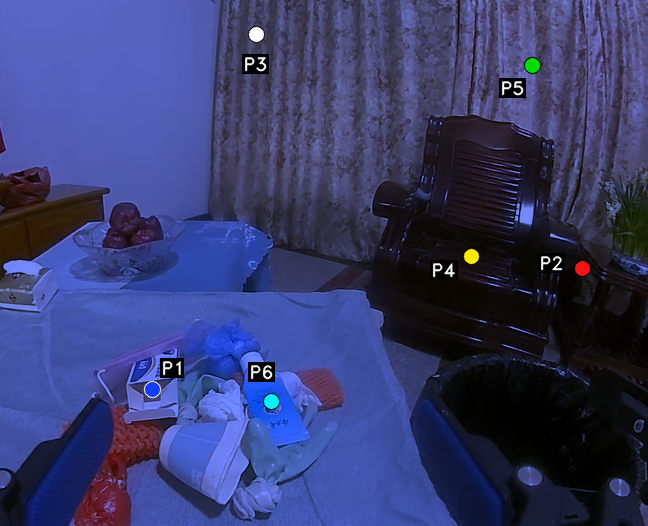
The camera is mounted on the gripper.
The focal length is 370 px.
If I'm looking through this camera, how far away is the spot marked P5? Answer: 1.60 metres
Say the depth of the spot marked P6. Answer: 0.37 metres
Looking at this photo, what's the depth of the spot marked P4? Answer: 1.59 metres
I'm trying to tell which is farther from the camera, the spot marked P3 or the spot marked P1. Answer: the spot marked P3
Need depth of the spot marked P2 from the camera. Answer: 1.67 metres
